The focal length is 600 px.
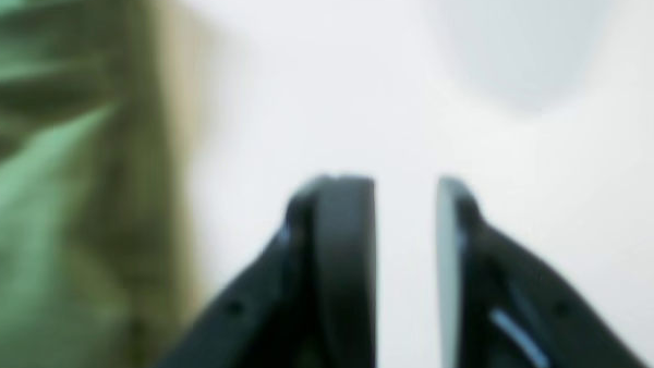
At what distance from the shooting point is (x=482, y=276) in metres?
0.09

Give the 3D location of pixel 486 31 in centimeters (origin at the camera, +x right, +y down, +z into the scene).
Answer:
(6.9, -6.5, 26.0)

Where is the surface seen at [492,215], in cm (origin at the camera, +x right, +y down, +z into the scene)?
(6.3, 1.2, 22.2)

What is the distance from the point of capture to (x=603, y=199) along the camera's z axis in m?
0.22

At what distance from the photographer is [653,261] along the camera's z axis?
212mm

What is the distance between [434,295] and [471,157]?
2.33 inches

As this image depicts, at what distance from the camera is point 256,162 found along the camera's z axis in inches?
9.27

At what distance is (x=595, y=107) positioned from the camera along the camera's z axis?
0.24 meters

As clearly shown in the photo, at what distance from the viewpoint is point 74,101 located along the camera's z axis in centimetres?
23.6

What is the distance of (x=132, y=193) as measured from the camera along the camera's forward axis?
22.6cm

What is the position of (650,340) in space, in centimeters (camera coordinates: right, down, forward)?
(11.7, 5.6, 19.9)

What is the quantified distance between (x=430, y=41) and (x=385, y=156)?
0.06 meters

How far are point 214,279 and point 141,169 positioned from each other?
0.05 metres

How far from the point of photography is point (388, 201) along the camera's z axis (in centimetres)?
22.7

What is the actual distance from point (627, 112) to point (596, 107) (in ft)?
0.04

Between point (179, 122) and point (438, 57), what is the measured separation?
10.8cm

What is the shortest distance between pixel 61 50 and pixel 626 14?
23.3 centimetres

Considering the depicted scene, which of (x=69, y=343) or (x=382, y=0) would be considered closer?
(x=69, y=343)

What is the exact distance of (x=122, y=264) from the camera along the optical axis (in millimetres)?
213
